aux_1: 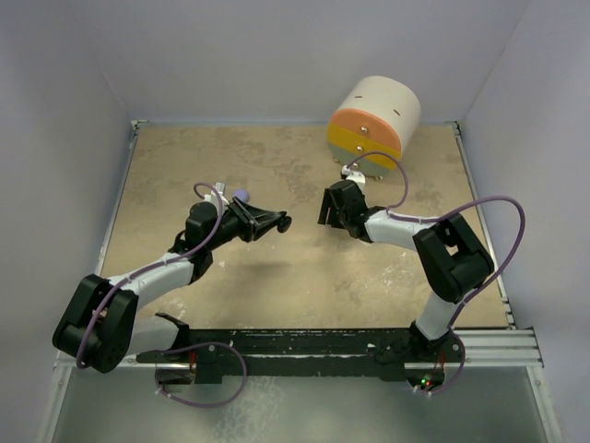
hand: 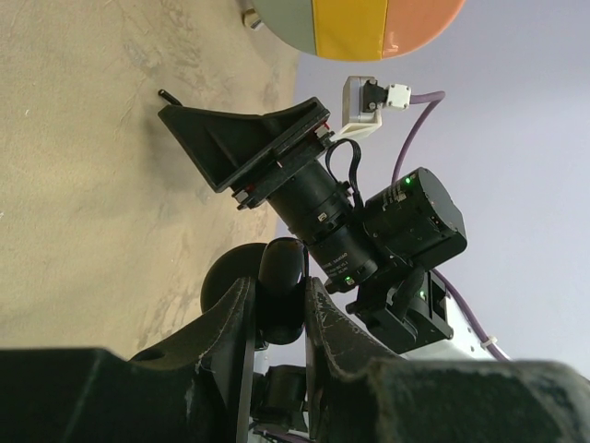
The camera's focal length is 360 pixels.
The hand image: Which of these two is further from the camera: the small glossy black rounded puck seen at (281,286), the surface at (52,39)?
The surface at (52,39)
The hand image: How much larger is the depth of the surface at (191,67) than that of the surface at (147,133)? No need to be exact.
5 centimetres
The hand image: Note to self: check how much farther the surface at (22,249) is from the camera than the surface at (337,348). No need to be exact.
13 centimetres
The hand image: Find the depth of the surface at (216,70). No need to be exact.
40 centimetres
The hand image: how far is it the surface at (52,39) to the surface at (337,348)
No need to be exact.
24 centimetres
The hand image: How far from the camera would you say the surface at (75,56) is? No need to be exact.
22 centimetres
